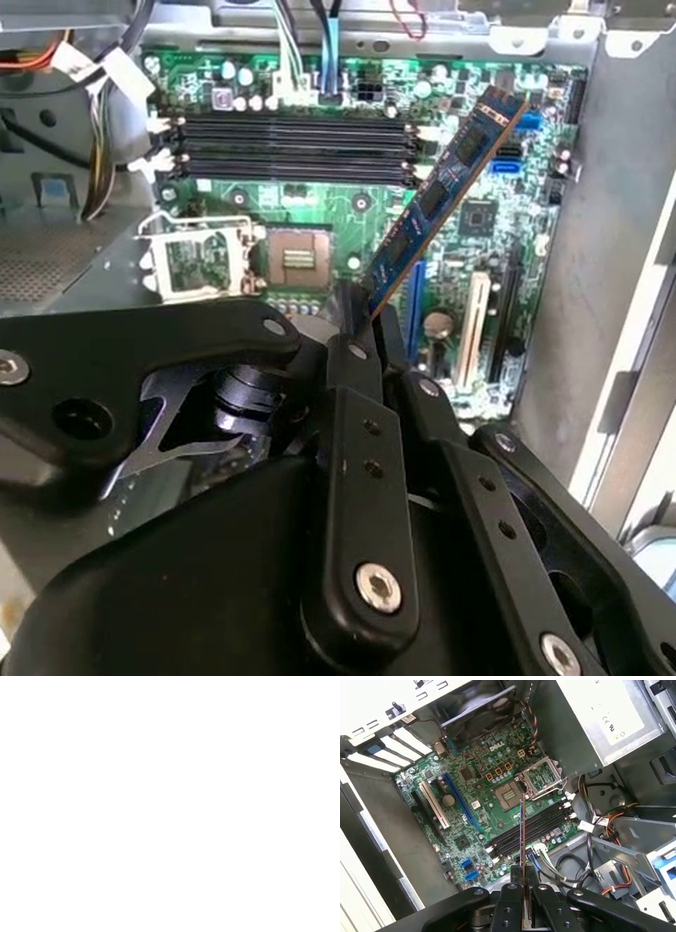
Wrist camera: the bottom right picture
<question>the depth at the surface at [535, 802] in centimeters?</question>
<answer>36.2</answer>
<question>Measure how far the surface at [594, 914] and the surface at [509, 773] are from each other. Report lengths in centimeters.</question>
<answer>27.7</answer>
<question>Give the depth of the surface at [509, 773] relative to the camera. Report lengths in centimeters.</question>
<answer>35.1</answer>
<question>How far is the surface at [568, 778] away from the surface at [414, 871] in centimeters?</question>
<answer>26.5</answer>
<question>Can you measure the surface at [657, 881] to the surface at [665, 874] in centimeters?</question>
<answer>1.8</answer>
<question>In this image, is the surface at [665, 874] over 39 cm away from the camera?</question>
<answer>no</answer>
